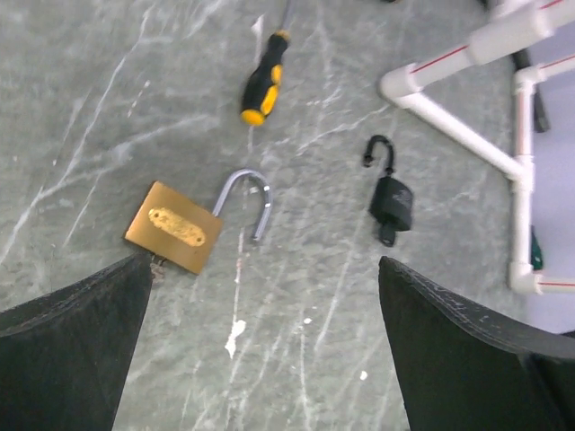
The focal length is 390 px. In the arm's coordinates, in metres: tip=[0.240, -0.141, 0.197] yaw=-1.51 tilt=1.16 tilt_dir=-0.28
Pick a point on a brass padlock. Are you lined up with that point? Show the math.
Brass padlock: at (173, 228)
Spot straight below the gripper: (124, 268)
Error right in the picture ~ 0.029 m
Error up in the picture ~ 0.031 m
Picture right, in the arm's axes = (cos(yaw), sin(yaw)) = (cos(-1.51), sin(-1.51)) = (0.061, -0.998)
Picture up, in the arm's axes = (-sin(yaw), cos(yaw)) = (0.998, 0.061)
Move = error right * picture right + error up * picture up = 0.029 * (0.061, -0.998) + 0.031 * (0.998, 0.061) = (0.033, -0.027) m
New position = tip + move = (0.240, -0.141) + (0.033, -0.027) = (0.273, -0.168) m
Distance to move = sqrt(0.033**2 + (-0.027)**2) = 0.043 m
Lined up (within 0.02 m)? 0.043 >= 0.02, so no
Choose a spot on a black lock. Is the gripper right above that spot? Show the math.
Black lock: at (391, 206)
Spot straight below the gripper: (124, 268)
Error right in the picture ~ 0.276 m
Error up in the picture ~ 0.076 m
Picture right, in the arm's axes = (cos(yaw), sin(yaw)) = (cos(-1.51), sin(-1.51)) = (0.061, -0.998)
Picture up, in the arm's axes = (-sin(yaw), cos(yaw)) = (0.998, 0.061)
Move = error right * picture right + error up * picture up = 0.276 * (0.061, -0.998) + 0.076 * (0.998, 0.061) = (0.093, -0.271) m
New position = tip + move = (0.240, -0.141) + (0.093, -0.271) = (0.333, -0.412) m
Distance to move = sqrt(0.093**2 + (-0.271)**2) = 0.287 m
Lined up (within 0.02 m)? 0.287 >= 0.02, so no
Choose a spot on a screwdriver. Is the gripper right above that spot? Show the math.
Screwdriver: at (260, 90)
Spot straight below the gripper: (124, 268)
Error right in the picture ~ 0.095 m
Error up in the picture ~ 0.159 m
Picture right, in the arm's axes = (cos(yaw), sin(yaw)) = (cos(-1.51), sin(-1.51)) = (0.061, -0.998)
Picture up, in the arm's axes = (-sin(yaw), cos(yaw)) = (0.998, 0.061)
Move = error right * picture right + error up * picture up = 0.095 * (0.061, -0.998) + 0.159 * (0.998, 0.061) = (0.164, -0.085) m
New position = tip + move = (0.240, -0.141) + (0.164, -0.085) = (0.404, -0.226) m
Distance to move = sqrt(0.164**2 + (-0.085)**2) = 0.185 m
Lined up (within 0.02 m)? 0.185 >= 0.02, so no
